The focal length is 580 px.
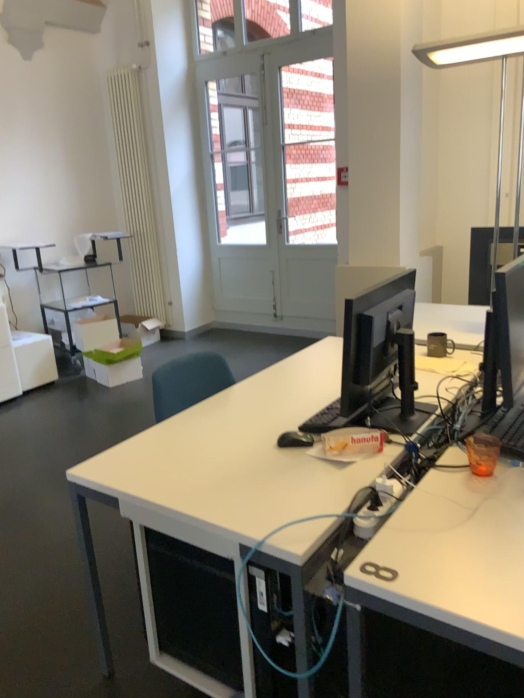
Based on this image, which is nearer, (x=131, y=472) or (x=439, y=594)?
(x=439, y=594)

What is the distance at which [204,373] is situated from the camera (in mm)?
2275

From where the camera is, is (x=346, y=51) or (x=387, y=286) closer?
(x=387, y=286)

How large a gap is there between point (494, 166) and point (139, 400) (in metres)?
2.93

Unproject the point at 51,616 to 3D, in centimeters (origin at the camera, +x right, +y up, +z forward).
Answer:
(-78, -102, 216)

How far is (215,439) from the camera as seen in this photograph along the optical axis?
185 centimetres

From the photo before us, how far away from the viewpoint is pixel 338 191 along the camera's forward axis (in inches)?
144

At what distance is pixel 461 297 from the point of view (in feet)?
13.6

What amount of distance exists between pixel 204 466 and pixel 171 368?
2.22 feet

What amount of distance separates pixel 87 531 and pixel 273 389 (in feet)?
2.73

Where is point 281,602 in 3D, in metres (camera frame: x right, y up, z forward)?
(0.05, -0.64, 1.43)

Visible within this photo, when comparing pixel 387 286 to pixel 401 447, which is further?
pixel 387 286

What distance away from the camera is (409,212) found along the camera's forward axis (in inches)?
136

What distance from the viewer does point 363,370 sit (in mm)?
1728

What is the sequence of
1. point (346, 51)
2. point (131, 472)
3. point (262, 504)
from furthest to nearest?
point (346, 51) → point (131, 472) → point (262, 504)

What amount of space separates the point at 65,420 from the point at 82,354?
908 millimetres

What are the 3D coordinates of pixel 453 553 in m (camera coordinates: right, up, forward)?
(0.40, -0.44, 1.22)

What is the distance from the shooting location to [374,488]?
1508 mm

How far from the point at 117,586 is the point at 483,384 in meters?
1.61

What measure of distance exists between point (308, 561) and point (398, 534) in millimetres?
209

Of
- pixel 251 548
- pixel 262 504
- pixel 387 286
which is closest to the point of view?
pixel 251 548

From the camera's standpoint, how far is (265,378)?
7.77 feet

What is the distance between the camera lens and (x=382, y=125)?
3414 mm
